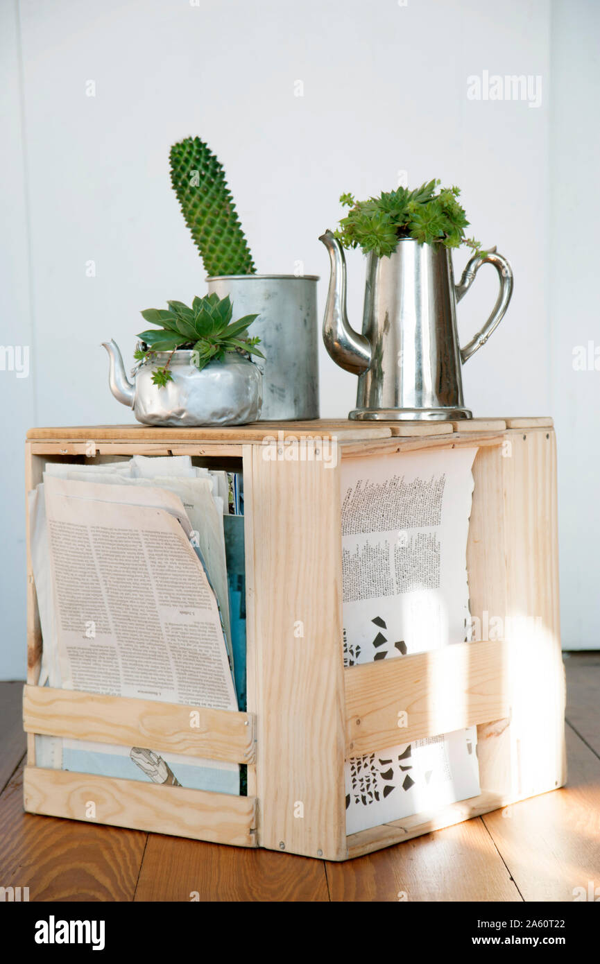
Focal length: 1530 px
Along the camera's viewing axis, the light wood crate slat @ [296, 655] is 1.3 metres out.
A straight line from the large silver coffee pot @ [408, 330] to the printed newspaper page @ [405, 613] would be 0.3 metres long.
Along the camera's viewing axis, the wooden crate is 1.3 metres out.
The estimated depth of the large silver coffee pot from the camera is 1.5 metres.
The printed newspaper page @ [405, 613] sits 1.4 metres from the camera.
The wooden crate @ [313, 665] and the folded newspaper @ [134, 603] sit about 0.2 metres from each other.
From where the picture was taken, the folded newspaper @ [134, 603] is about 1.4 metres away.
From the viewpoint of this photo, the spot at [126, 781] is 1.4 metres away.
